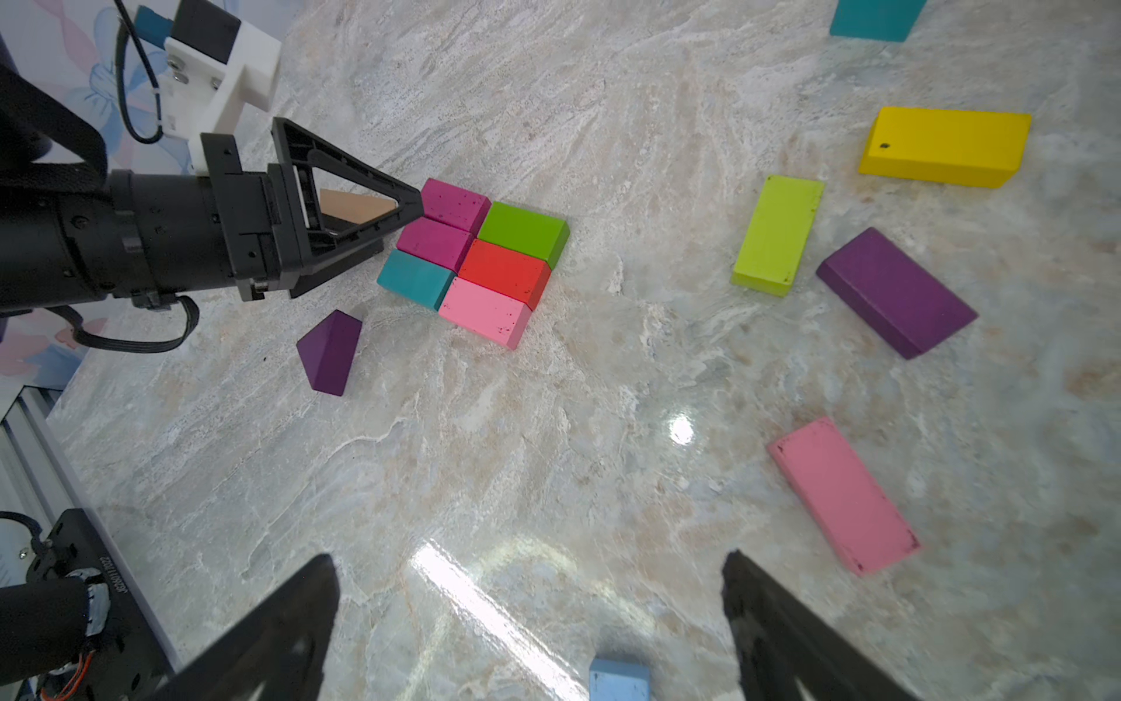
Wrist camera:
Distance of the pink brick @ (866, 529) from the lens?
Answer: 17.4 centimetres
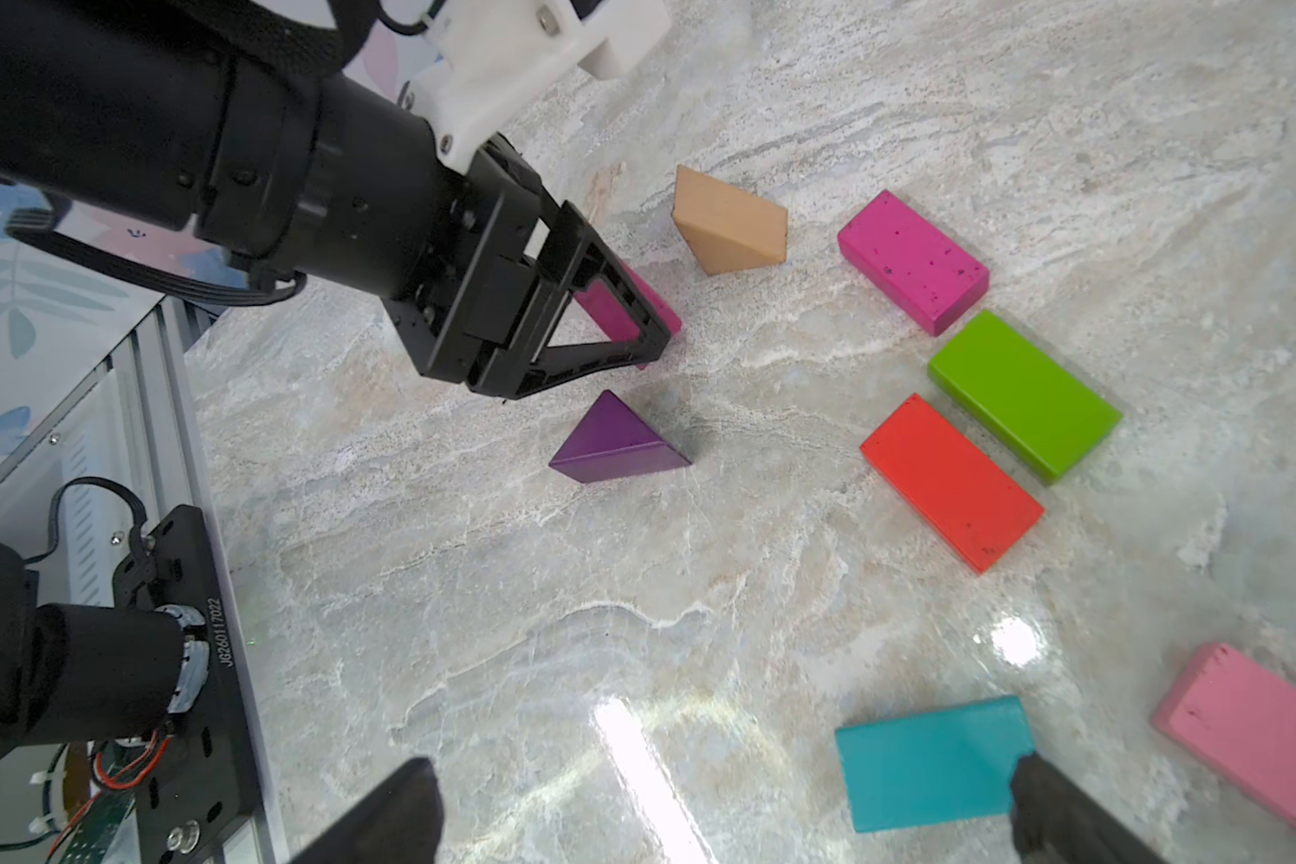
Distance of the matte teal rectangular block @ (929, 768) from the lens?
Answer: 18.7 centimetres
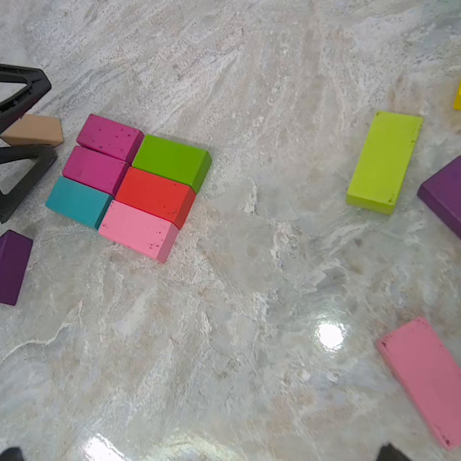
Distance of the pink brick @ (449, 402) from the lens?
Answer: 18.9 centimetres
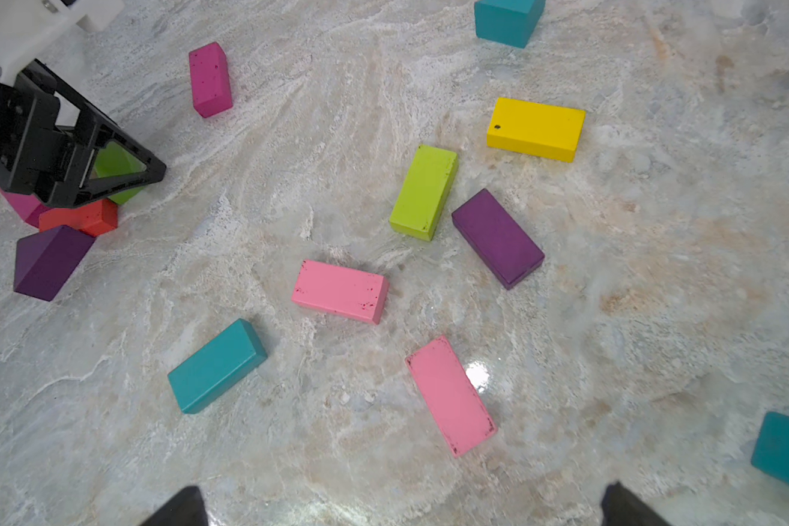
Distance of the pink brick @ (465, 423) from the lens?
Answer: 23.0 centimetres
